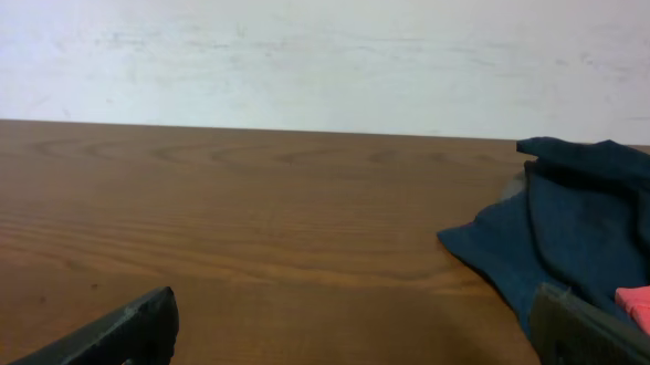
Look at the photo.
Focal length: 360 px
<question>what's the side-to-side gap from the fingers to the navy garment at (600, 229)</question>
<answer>Right 23.6 centimetres.</answer>
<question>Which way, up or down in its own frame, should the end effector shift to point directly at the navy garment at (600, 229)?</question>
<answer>Down.</answer>
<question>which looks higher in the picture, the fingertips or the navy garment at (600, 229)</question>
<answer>The navy garment at (600, 229).</answer>
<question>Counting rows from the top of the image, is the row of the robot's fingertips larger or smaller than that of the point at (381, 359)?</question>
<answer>Smaller.</answer>
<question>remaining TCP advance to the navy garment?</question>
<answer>About 21.8 centimetres.</answer>
